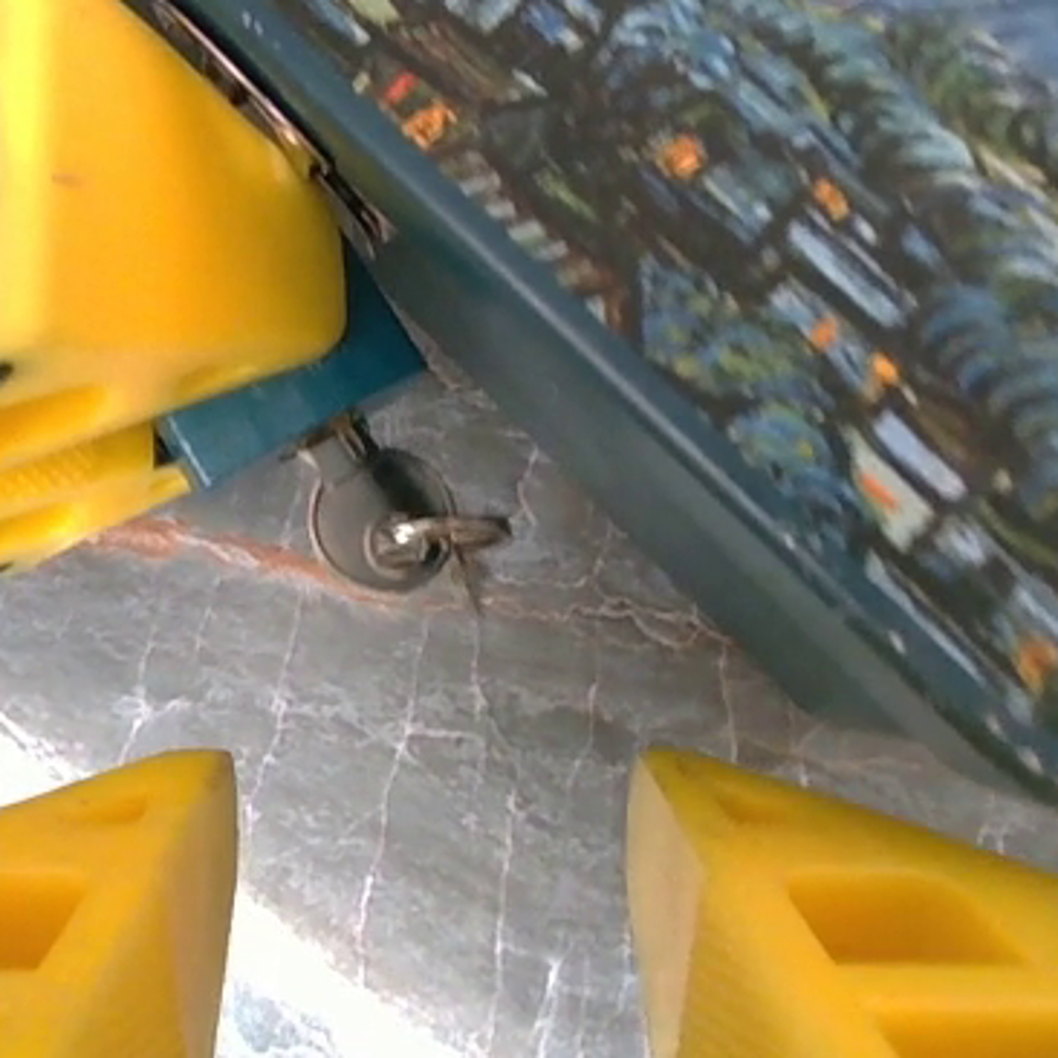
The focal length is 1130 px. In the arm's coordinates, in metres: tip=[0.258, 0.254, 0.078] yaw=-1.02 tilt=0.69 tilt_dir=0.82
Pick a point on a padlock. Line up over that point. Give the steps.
Padlock: at (290, 420)
Going straight down, the gripper lands at: (534, 728)
Offset right in the picture: about -0.013 m
Offset up in the picture: about 0.033 m
Picture right, in the arm's axes = (cos(yaw), sin(yaw)) = (cos(-1.02), sin(-1.02)) = (0.523, -0.852)
Picture up, in the arm's axes = (-sin(yaw), cos(yaw)) = (0.852, 0.523)
Move = offset right * picture right + offset up * picture up = -0.013 * (0.523, -0.852) + 0.033 * (0.852, 0.523) = (0.021, 0.028) m
Target = tip + move = (0.258, 0.254) + (0.021, 0.028) = (0.279, 0.282) m
Length of the move = sqrt(0.021^2 + 0.028^2) = 0.035 m
Already lined up (within 0.02 m)? 0.035 >= 0.02, so no
